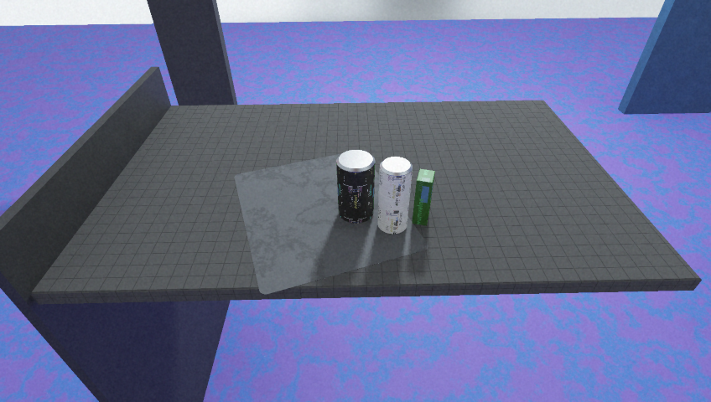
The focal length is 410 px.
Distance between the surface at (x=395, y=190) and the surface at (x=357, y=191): 7.1 cm
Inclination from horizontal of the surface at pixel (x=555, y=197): 0°
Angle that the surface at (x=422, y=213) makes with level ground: 90°
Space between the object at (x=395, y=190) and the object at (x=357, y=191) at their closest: 1.5 cm
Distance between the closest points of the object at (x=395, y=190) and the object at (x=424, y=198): 1.0 cm
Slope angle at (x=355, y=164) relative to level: 1°
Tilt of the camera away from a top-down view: 51°
